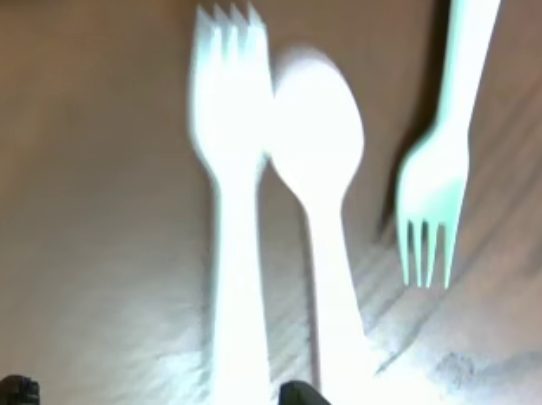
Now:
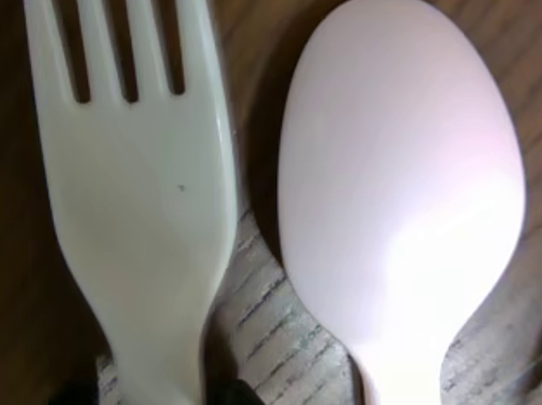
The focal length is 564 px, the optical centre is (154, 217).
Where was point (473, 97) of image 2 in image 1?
[339, 87]
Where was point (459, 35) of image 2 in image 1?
[334, 64]
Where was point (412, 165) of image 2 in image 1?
[317, 111]
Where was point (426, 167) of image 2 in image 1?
[323, 112]
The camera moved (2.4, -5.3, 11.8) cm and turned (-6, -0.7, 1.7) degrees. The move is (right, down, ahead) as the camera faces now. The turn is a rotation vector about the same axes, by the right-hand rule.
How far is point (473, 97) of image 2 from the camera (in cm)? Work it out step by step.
Match in image 1: (339, 87)
Lens distortion: small
Corrected for the turn = (339, 87) rotated by (6, 0.7, -1.7) degrees = (348, 17)
Parallax in x = 348 - 473 = -125 px
Pixels from centre = 348 - 154 = 194 px
Depth = (focal length * move right - pixels from centre * move ahead) / parallax = (564 * 2.4 - 194 * 11.8) / (-125) = (1353.6 - 2289.2) / (-125) = -935.6 / (-125) = 7.5 cm
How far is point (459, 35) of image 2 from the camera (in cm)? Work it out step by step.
Match in image 1: (334, 64)
Lens distortion: small
Corrected for the turn = (334, 64) rotated by (6, 0.7, -1.7) degrees = (342, -8)
Parallax in x = 342 - 459 = -117 px
Pixels from centre = 342 - 154 = 188 px
Depth = (focal length * move right - pixels from centre * move ahead) / parallax = (564 * 2.4 - 188 * 11.8) / (-117) = (1353.6 - 2218.4) / (-117) = -864.8 / (-117) = 7.4 cm
